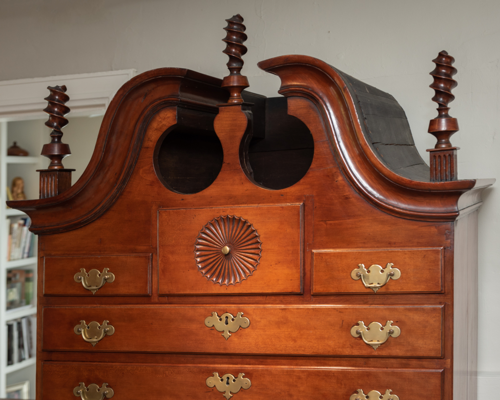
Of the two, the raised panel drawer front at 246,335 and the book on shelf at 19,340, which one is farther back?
The book on shelf is further.
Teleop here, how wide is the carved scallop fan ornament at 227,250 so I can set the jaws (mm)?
It's about 159 mm across.
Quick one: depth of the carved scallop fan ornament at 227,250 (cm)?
That's 179.8 cm.
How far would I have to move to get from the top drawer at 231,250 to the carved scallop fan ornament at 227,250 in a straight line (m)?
Close to 0.013 m.
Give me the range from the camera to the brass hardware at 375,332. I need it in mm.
About 1717 mm from the camera.
